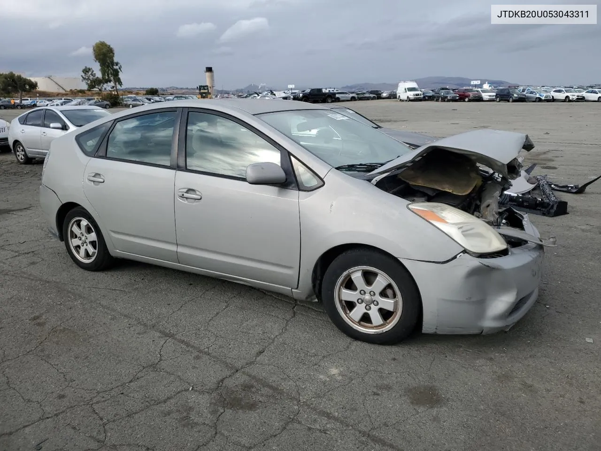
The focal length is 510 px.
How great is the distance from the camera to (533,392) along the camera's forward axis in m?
2.92

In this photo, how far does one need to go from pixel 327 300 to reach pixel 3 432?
201cm

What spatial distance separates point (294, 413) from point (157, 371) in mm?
968

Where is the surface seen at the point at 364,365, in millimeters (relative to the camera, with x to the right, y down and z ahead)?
(400, 880, 3223)

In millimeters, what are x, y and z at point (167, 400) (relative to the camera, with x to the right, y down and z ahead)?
(-753, 993, 2914)

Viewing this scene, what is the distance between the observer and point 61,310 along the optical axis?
4.13 m

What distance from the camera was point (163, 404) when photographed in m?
2.88

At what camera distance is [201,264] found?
4062 millimetres

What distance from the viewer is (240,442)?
8.40 feet

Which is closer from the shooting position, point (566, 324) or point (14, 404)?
point (14, 404)

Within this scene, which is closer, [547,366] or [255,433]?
[255,433]

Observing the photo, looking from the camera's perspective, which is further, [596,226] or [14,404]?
[596,226]

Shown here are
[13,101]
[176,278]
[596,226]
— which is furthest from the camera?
[13,101]

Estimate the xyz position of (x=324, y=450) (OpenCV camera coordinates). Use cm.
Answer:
(12, 109, 248)

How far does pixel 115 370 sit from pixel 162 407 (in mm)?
558

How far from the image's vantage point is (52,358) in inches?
134

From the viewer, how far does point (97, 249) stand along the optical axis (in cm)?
478

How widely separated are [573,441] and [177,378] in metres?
2.18

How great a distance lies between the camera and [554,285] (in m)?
4.40

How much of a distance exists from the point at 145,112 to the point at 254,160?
1.32 meters

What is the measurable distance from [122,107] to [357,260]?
67.0 metres

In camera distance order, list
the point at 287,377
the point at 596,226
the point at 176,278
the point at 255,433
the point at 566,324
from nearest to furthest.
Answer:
the point at 255,433
the point at 287,377
the point at 566,324
the point at 176,278
the point at 596,226

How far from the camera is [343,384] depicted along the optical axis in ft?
9.91
